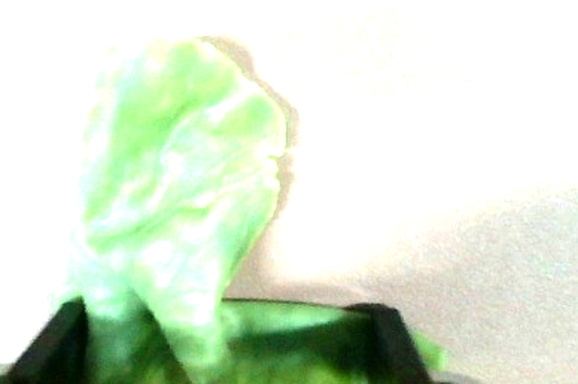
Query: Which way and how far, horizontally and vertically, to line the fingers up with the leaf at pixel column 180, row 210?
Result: Move the gripper 0.9 cm left and 4.6 cm up.
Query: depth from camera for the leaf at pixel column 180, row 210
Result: Roughly 13.2 cm.
